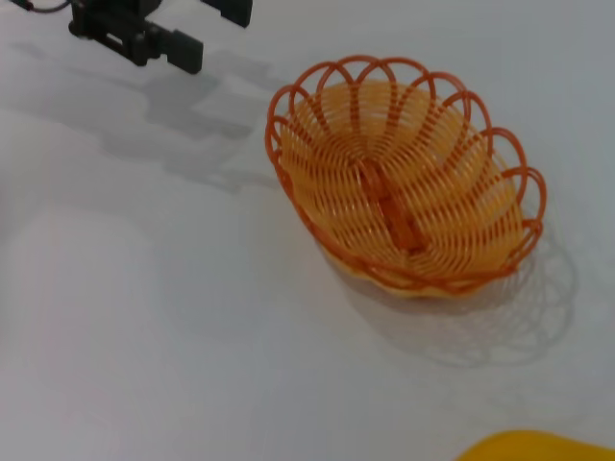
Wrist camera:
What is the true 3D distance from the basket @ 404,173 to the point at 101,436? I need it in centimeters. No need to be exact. 21cm
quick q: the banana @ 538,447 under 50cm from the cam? Yes
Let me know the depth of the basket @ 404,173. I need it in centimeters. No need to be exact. 35cm
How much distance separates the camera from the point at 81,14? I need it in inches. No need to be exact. 12in
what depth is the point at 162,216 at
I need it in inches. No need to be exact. 14in
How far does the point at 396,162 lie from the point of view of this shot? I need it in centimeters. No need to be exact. 35cm
